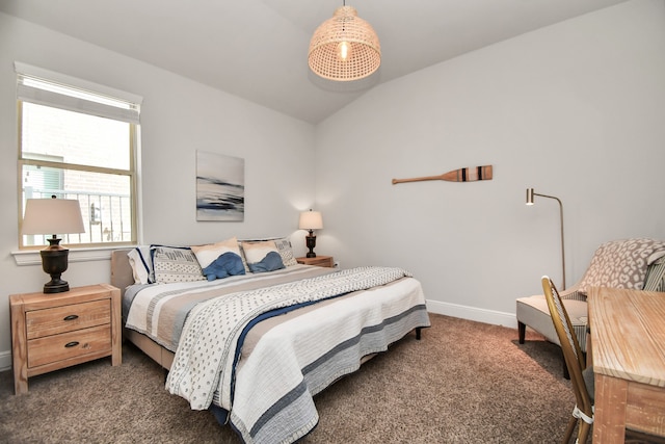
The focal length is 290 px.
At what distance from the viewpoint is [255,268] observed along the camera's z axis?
3197mm

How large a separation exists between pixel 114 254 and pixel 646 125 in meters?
4.75

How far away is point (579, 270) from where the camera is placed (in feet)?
9.09

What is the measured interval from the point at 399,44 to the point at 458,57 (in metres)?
0.76

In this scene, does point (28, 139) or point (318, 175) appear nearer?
point (28, 139)

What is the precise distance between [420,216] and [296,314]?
2.51m

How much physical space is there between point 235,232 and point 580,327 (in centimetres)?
349

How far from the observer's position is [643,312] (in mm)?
1167

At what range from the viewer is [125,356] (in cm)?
246

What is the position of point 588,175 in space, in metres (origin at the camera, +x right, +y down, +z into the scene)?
(2.36, -0.43, 2.71)

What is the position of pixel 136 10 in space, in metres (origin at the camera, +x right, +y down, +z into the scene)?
(-1.61, -1.73, 2.42)

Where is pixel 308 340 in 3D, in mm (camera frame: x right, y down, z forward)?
(-132, 639, 1588)

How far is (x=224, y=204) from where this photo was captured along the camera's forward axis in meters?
3.65

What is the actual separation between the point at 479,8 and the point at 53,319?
4274 mm

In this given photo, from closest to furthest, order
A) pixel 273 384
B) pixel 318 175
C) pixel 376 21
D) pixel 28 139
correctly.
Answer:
pixel 273 384 → pixel 28 139 → pixel 376 21 → pixel 318 175

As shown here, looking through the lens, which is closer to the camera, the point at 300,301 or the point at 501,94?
the point at 300,301

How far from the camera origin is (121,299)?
8.13 ft

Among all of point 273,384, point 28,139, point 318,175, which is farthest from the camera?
point 318,175

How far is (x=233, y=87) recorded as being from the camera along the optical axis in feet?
11.8

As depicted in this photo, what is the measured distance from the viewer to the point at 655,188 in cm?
245

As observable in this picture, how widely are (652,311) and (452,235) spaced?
2330 mm

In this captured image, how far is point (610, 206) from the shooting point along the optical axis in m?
2.62

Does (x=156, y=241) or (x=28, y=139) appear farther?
(x=156, y=241)
